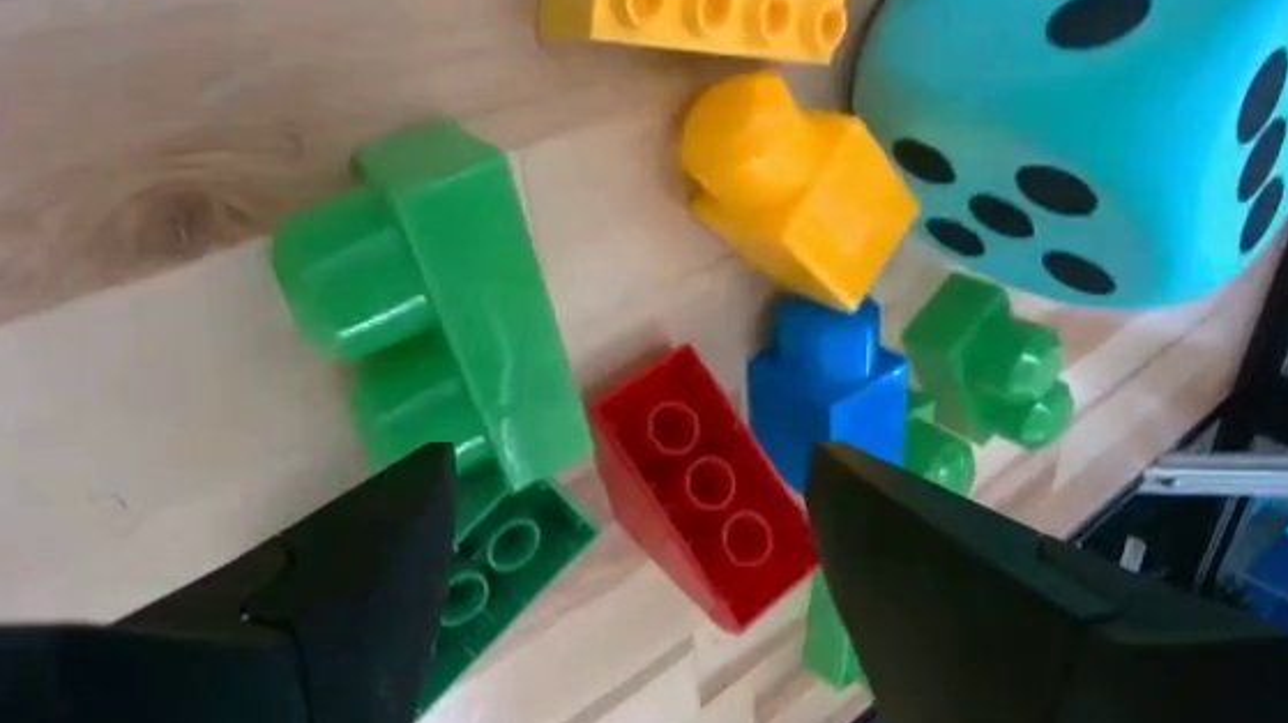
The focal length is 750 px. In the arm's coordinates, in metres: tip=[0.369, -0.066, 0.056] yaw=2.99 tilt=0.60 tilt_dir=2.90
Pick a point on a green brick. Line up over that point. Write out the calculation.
Green brick: at (438, 305)
Where the gripper would land: (528, 394)
Gap right in the picture ~ -0.015 m
Gap up in the picture ~ 0.020 m
Picture right, in the arm's axes = (cos(yaw), sin(yaw)) = (cos(2.99), sin(2.99)) = (-0.989, 0.151)
Picture up, in the arm's axes = (-sin(yaw), cos(yaw)) = (-0.151, -0.989)
Move = gap right * picture right + gap up * picture up = -0.015 * (-0.989, 0.151) + 0.020 * (-0.151, -0.989) = (0.012, -0.022) m
Target = tip + move = (0.369, -0.066) + (0.012, -0.022) = (0.381, -0.088) m
Length of the move = sqrt(0.012**2 + (-0.022)**2) = 0.025 m
Lined up before moving (within 0.02 m)? 0.025 >= 0.02, so no
